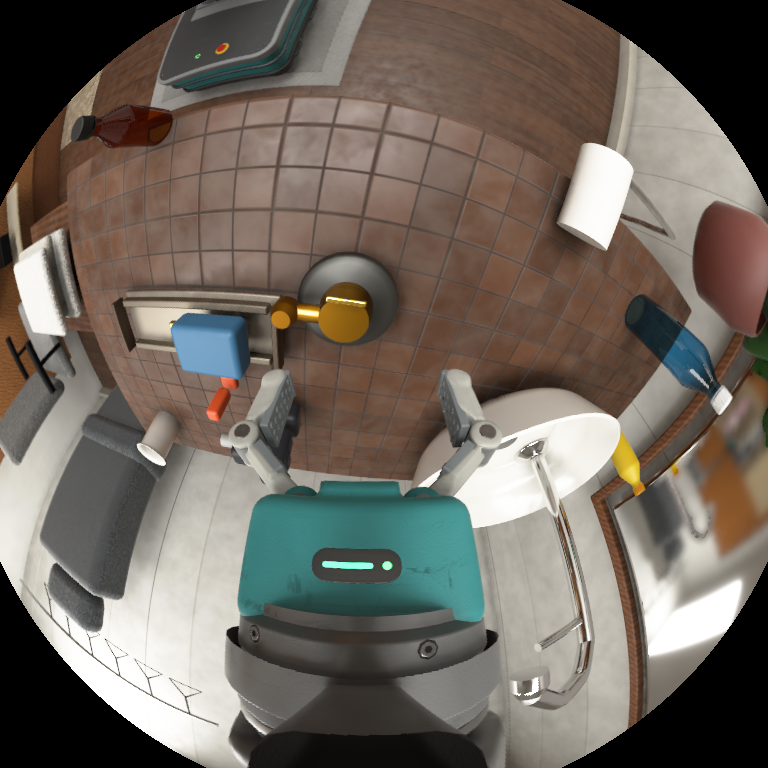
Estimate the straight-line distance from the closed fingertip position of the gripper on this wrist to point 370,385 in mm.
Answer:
267

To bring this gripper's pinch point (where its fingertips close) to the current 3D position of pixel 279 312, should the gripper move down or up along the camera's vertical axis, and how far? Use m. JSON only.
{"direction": "up", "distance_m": 0.067}

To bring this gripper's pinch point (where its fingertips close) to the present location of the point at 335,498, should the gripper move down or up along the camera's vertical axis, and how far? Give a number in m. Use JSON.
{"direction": "down", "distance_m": 0.030}

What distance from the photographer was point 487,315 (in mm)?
309

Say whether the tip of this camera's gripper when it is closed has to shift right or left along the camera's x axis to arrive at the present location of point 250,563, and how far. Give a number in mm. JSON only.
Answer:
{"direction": "left", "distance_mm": 21}

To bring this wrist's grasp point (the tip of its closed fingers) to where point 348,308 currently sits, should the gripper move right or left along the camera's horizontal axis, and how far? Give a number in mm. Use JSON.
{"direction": "left", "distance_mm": 26}

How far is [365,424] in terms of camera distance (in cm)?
45.0

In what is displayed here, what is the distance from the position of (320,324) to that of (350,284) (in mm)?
53

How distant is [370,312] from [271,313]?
102 mm

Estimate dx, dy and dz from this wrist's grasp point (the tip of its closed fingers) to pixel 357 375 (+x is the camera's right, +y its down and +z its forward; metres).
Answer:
(-0.030, -0.011, 0.253)

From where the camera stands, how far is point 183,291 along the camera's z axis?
0.247 meters

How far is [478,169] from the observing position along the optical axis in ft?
0.612

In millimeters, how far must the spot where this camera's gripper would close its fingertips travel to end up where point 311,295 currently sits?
190

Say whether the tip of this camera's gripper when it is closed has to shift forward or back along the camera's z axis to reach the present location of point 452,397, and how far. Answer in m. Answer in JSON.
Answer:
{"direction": "back", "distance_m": 0.018}

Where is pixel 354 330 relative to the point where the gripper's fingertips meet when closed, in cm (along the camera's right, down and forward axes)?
(-2.2, -5.4, 13.9)

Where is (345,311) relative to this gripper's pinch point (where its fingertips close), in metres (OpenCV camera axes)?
(-0.029, -0.070, 0.124)

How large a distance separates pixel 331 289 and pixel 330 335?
49 millimetres

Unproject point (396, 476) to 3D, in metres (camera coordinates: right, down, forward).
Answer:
(0.030, 0.224, 0.590)

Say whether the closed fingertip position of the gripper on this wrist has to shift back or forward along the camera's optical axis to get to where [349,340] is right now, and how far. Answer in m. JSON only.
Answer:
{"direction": "forward", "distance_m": 0.147}

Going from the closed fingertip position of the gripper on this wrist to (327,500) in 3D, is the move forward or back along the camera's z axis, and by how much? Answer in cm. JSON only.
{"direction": "back", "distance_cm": 6.3}
